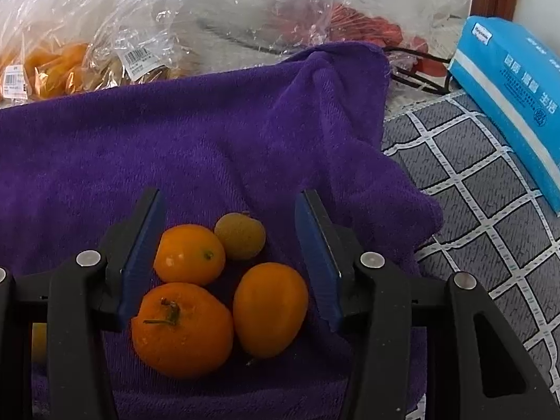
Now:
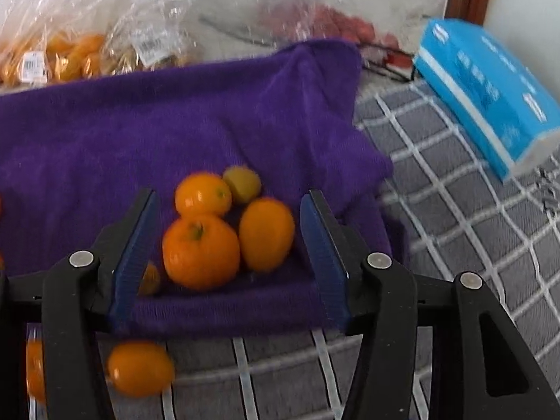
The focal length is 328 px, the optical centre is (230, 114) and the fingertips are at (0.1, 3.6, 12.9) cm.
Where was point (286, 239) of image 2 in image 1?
[297, 312]
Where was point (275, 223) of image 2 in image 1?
[281, 291]
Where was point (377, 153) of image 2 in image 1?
[416, 191]
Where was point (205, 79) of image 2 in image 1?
[201, 94]
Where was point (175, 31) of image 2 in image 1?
[164, 37]
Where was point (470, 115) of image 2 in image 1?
[520, 133]
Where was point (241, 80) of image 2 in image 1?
[244, 95]
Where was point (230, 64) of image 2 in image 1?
[231, 75]
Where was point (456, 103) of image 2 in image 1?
[503, 118]
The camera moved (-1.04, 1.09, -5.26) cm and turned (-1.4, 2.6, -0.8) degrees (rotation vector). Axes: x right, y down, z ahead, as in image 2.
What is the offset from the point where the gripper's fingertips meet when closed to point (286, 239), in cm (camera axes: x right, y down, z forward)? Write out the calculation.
In image 1: (297, 312)
Lens distortion: too large to triangulate
Estimated depth ≈ 16.6 cm
Right of the camera ≈ 3.1 cm
Down from the camera ≈ 6.7 cm
Offset = (right, down, depth) - fingertips = (3.1, 6.7, 16.6) - (0.1, 3.6, 12.9) = (3.0, 3.1, 3.7) cm
If I closed now, would that point be between the fingertips? no
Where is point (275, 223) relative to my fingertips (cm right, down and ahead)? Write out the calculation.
In image 1: (281, 291)
Lens distortion: too large to triangulate
Estimated depth ≈ 16.8 cm
Right of the camera ≈ 2.4 cm
Down from the camera ≈ 5.9 cm
Offset = (right, down, depth) - fingertips = (2.4, 5.9, 16.8) - (0.1, 3.6, 12.9) = (2.3, 2.3, 3.9) cm
If I closed now, would that point be between the fingertips? no
